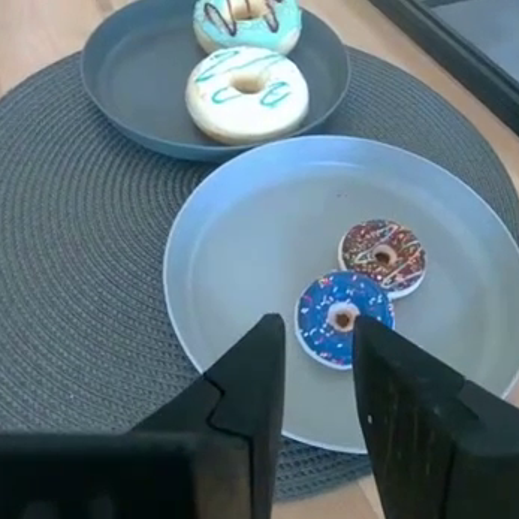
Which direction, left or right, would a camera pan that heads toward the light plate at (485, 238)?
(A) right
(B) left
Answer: A
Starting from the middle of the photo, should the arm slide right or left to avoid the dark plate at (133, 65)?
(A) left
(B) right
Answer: B
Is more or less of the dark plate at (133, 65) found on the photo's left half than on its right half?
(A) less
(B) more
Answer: B
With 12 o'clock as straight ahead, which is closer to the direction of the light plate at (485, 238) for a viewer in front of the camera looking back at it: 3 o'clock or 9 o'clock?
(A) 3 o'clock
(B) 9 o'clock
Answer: B
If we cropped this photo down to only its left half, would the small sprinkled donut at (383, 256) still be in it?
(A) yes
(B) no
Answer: B
